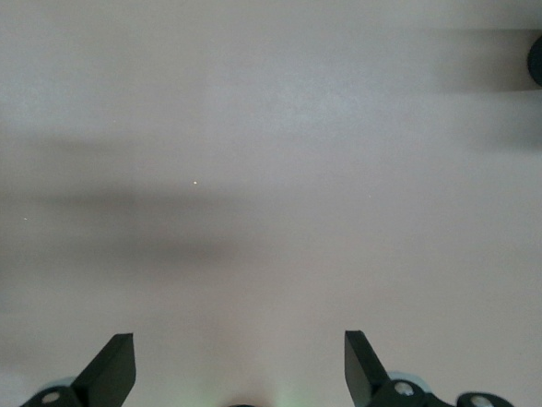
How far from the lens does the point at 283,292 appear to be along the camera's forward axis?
672mm

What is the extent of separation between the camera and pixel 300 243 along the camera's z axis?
0.657 m

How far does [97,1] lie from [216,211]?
15.65 inches

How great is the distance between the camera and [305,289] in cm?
67.3

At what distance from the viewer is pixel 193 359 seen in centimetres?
69.1

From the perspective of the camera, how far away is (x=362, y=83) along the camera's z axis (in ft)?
2.010

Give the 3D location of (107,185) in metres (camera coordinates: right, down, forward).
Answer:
(-0.292, -0.031, 0.629)

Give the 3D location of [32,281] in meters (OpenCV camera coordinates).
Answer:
(-0.448, 0.145, 0.654)

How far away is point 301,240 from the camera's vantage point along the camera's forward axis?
65.6cm

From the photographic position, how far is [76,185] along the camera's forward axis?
2.056 ft

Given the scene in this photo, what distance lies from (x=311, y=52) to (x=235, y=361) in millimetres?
588

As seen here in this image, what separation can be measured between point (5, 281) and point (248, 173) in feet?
1.640

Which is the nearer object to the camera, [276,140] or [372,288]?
[276,140]

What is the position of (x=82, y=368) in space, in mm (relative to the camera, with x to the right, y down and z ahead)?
(-373, 326, 688)

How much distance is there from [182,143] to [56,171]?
231 mm

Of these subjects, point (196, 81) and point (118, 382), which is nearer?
point (118, 382)

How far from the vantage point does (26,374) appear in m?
0.686

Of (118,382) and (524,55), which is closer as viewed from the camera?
(118,382)

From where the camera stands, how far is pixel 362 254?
664 millimetres

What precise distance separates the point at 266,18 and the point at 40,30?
1.234 ft

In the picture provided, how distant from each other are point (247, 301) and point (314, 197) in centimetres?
23.3

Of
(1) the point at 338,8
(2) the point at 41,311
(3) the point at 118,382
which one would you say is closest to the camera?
(3) the point at 118,382

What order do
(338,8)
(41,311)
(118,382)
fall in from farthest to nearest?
1. (41,311)
2. (338,8)
3. (118,382)
